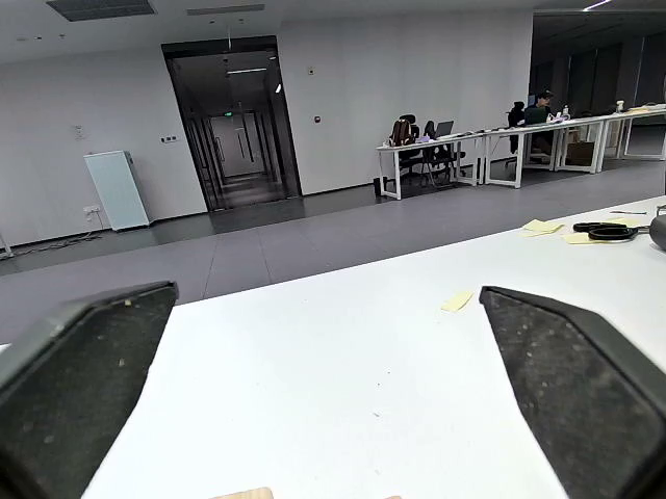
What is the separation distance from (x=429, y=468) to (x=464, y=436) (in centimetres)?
3.5

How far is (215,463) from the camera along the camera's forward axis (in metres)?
0.225

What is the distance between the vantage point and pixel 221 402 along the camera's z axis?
28.1 cm

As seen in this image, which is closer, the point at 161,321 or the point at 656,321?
the point at 161,321

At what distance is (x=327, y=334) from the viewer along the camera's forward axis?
1.162 ft

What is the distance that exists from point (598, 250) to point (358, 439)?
46.2 cm

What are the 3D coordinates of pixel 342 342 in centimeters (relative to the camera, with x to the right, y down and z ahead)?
(1.2, 7.8, 33.5)

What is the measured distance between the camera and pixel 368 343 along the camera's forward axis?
32.6 centimetres

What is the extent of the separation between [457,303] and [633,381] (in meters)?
0.338

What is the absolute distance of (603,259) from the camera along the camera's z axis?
431 millimetres

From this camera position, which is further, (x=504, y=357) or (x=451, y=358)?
(x=451, y=358)

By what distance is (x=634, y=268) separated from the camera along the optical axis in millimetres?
391

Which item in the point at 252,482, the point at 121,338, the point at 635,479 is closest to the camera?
the point at 635,479

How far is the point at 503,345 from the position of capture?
8.2cm

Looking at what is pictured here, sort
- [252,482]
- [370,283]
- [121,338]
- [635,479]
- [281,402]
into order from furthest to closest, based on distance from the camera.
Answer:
[370,283] → [281,402] → [252,482] → [121,338] → [635,479]

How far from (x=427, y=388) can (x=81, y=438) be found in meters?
0.244

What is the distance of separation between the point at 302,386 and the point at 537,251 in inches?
16.58

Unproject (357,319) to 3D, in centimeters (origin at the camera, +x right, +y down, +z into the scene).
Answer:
(3.1, 6.0, 37.2)

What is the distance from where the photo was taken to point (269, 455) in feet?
0.734

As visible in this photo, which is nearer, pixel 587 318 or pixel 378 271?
pixel 587 318

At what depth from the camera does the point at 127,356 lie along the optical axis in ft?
0.238

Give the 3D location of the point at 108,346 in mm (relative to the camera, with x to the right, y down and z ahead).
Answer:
(-48, 17, 68)
